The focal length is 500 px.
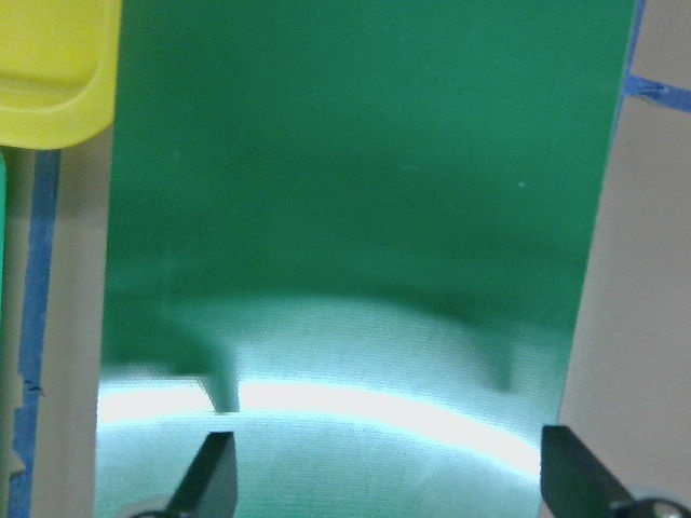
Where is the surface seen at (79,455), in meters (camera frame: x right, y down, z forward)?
(-0.123, 0.091, 0.224)

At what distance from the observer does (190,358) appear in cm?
15.4

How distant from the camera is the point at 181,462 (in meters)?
0.160

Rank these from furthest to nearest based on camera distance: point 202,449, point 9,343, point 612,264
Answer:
1. point 612,264
2. point 9,343
3. point 202,449

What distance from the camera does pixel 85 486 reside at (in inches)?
8.93

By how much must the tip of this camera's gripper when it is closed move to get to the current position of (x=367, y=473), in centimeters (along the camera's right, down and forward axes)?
(-0.5, 1.3, 0.8)

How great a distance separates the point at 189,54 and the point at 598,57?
0.123 m

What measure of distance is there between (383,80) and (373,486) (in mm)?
132

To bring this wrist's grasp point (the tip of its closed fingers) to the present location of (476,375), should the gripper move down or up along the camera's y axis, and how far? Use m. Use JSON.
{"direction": "up", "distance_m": 0.020}

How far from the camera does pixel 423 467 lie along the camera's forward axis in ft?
0.555

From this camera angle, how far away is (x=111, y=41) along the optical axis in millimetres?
175

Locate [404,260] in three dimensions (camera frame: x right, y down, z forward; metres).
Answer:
(0.017, 0.002, 0.158)

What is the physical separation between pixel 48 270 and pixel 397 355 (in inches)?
6.04

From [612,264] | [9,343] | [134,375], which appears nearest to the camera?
[134,375]

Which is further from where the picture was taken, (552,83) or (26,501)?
(26,501)

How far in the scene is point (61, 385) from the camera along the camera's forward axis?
0.717 feet

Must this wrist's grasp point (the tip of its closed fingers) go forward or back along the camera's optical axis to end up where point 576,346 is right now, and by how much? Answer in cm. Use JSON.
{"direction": "forward", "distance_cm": 8.4}

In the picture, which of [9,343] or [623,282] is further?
[623,282]

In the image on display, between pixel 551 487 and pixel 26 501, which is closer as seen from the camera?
pixel 551 487

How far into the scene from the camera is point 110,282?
0.148 metres

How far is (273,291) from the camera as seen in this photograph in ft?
0.507

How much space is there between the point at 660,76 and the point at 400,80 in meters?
0.152

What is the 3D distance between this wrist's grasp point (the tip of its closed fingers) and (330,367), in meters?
0.030

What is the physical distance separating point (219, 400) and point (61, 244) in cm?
10.9

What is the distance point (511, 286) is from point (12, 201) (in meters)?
0.198

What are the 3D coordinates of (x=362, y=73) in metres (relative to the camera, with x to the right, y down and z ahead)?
(0.003, -0.054, 0.147)

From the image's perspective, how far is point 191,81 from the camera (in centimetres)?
14.3
